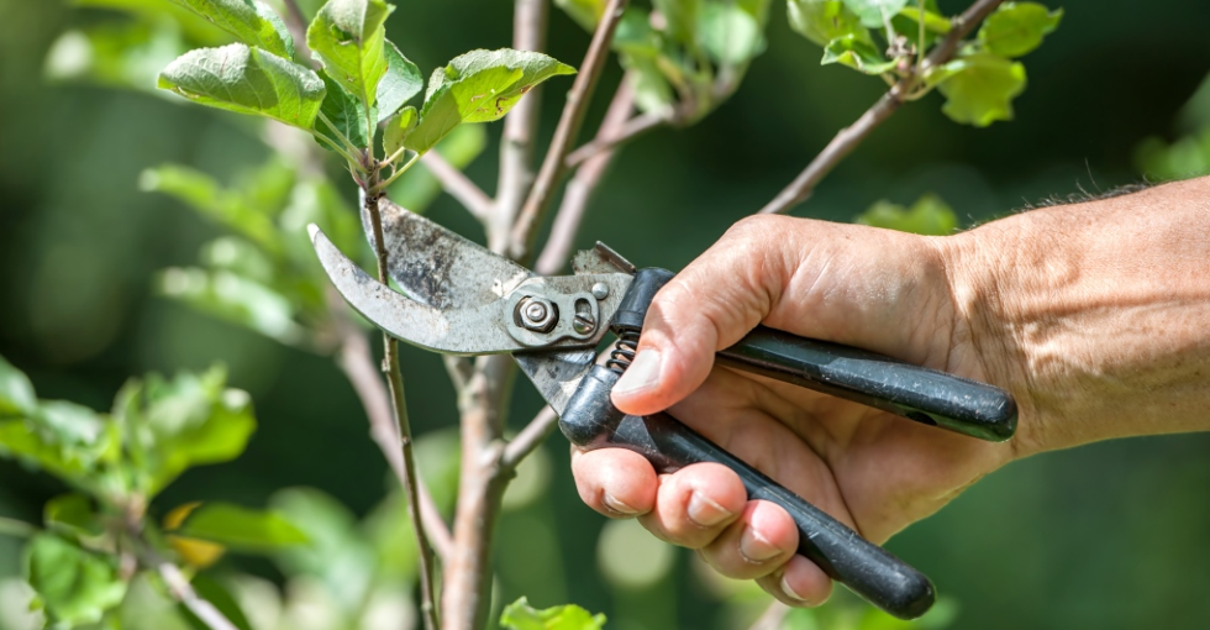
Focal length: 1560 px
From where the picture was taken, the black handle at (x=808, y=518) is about 0.431 m away.
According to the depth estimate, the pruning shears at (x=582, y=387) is 0.455 m from the camera.
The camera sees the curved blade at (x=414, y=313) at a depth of 0.439 m.
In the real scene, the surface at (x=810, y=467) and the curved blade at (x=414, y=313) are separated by 0.156 m, point to point.
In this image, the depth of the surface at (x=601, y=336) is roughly 0.464 m.
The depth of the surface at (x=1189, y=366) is 0.491 m.
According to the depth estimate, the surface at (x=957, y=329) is 0.501 m from the camera.
